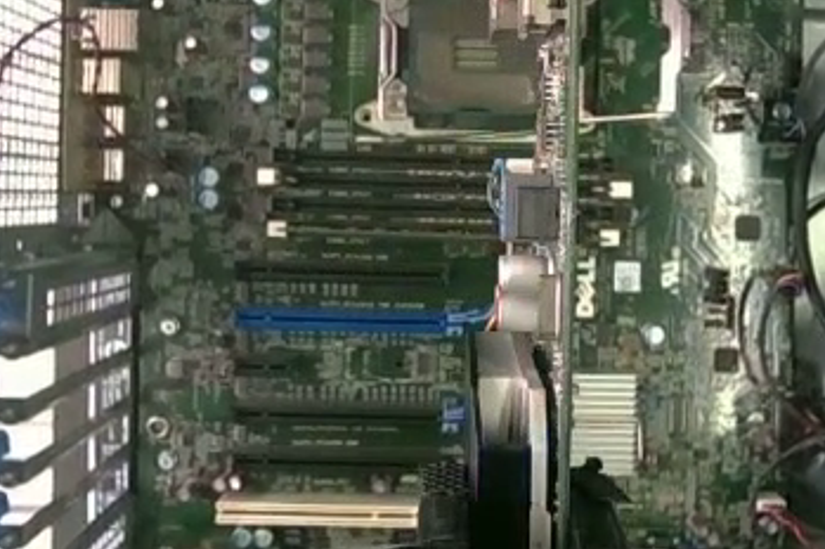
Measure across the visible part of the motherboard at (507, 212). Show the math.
Real span ~ 28.7 cm
Endpoints: (124, 212), (785, 212)
Span in pixels = 785 - 124 = 661 px
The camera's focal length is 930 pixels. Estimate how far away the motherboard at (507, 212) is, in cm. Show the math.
Distance = focal length * real span / span in pixels = 930 * 28.7 / 661 = 40.4 cm
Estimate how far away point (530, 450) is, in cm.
13.2
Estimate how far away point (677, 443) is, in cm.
40.7
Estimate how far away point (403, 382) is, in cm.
40.4
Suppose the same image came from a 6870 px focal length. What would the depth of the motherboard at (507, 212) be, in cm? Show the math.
Distance = focal length * real span / span in pixels = 6870 * 28.7 / 661 = 298.3 cm
